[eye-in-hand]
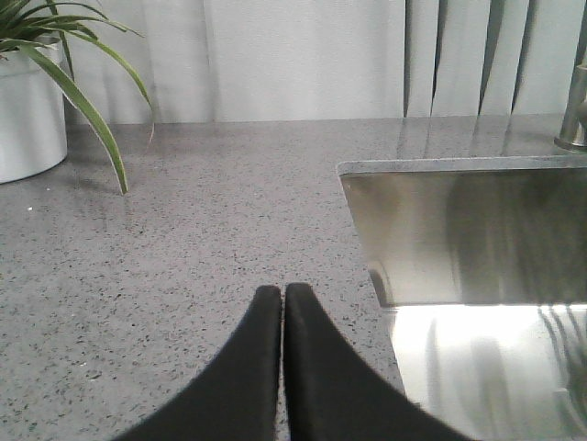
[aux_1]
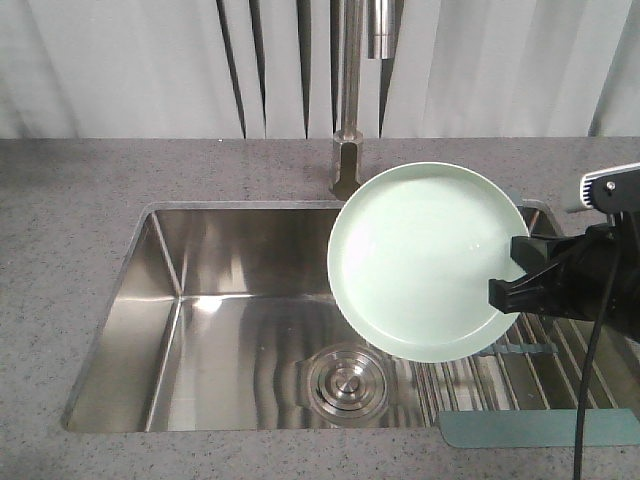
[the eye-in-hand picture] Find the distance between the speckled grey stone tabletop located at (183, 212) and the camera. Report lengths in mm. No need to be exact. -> The estimated depth of the speckled grey stone tabletop located at (183, 212) from the camera is 388 mm.
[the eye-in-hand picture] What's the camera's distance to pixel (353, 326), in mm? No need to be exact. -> Pixel (353, 326) appears at a camera distance of 252 mm.
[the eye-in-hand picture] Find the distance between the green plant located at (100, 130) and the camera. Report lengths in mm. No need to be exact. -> The green plant located at (100, 130) lies at roughly 405 mm from the camera.
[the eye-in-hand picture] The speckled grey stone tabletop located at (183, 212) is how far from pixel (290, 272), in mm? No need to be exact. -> The distance from pixel (290, 272) to the speckled grey stone tabletop located at (183, 212) is 130 mm.
